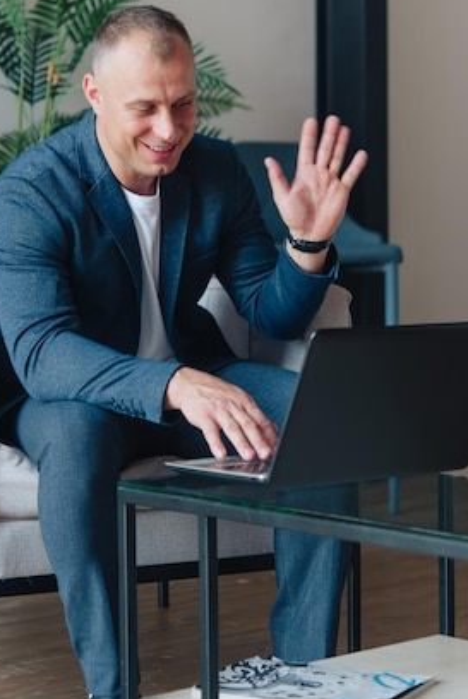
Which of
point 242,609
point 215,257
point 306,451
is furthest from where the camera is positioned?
point 242,609

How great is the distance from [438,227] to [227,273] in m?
2.68

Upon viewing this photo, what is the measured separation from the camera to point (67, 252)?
2278 millimetres

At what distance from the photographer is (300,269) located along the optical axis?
92.7 inches

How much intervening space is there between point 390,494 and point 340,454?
0.08 metres

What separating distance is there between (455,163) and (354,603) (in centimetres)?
313

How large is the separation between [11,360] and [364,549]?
59.6 inches

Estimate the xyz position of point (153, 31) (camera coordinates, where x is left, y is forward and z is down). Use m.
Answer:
(0.11, 2.20, -0.45)

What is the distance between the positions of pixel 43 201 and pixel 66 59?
198cm

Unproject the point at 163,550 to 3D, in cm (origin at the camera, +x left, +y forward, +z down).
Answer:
(10, 226, 29)

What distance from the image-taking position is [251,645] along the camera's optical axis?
265cm

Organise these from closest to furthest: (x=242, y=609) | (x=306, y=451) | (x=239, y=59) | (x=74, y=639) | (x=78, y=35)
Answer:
(x=306, y=451)
(x=74, y=639)
(x=242, y=609)
(x=78, y=35)
(x=239, y=59)

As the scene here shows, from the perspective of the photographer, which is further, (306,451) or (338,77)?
(338,77)

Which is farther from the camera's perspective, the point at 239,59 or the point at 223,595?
the point at 239,59

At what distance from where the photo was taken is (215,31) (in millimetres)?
4542

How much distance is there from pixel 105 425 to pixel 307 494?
0.52 m

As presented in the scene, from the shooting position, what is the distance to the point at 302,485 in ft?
5.63

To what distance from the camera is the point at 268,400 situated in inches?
92.4

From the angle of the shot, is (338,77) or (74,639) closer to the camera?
(74,639)

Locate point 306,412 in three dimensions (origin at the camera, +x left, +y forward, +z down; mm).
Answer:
(-76, 1638, 66)

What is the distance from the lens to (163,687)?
93.8 inches

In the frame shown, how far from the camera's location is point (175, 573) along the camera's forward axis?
2273mm

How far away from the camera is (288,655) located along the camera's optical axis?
6.97 ft
